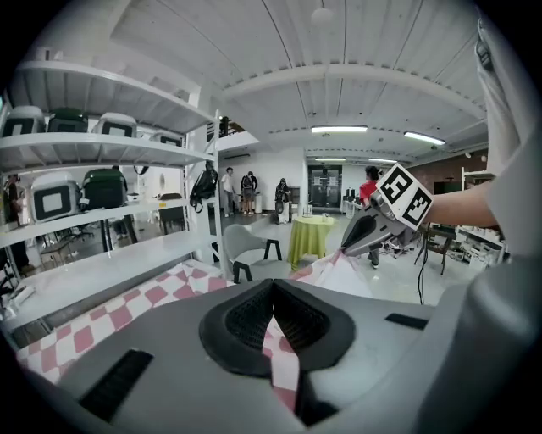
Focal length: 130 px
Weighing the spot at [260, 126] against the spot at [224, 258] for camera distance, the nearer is the spot at [224, 258].
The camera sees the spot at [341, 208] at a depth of 5.1 metres.
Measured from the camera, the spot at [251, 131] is 2.8 metres away.
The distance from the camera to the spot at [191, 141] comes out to 1.4 metres.
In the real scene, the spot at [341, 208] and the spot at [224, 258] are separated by 5.0 metres, point to point.
